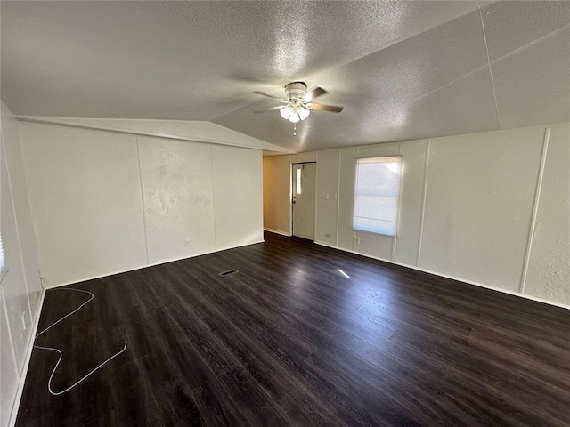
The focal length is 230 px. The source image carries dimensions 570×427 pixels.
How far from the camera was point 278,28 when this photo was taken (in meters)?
1.54

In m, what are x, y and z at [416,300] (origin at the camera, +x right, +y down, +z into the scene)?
(1.69, 1.11, 3.01)

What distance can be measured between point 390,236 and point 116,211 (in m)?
4.71

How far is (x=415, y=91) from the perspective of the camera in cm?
246

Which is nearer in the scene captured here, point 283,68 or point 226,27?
point 226,27

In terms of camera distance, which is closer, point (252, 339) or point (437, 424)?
point (437, 424)

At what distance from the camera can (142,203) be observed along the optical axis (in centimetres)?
395

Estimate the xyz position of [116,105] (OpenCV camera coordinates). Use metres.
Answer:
(-2.05, -1.32, 2.85)

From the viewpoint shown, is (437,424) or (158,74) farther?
(158,74)

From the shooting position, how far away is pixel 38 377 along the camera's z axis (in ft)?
5.92

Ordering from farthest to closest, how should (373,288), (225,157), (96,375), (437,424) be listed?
1. (225,157)
2. (373,288)
3. (96,375)
4. (437,424)

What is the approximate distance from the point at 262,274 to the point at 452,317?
100 inches

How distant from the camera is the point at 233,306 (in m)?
2.84

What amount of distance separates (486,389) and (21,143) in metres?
5.40

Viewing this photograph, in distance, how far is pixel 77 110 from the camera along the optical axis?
287 centimetres

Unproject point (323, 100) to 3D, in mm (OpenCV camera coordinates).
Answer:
(481, -1400, 2914)

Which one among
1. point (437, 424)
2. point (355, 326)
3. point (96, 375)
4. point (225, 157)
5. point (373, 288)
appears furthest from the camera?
point (225, 157)

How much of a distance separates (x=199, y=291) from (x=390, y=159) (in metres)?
3.85

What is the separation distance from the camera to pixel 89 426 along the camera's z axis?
144cm

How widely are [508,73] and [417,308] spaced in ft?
8.21

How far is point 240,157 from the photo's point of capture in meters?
5.12

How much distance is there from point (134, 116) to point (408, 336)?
4.49m

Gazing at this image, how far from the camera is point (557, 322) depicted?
8.44 feet
